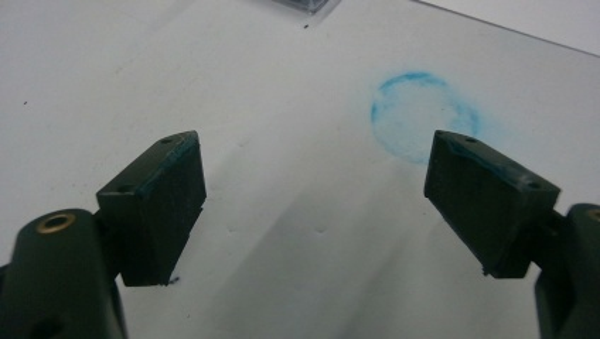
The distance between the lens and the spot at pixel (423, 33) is 16.0 cm.
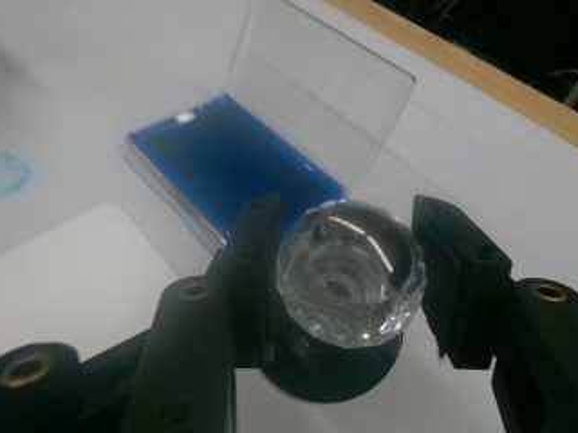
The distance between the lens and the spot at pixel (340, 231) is 9.3 cm.
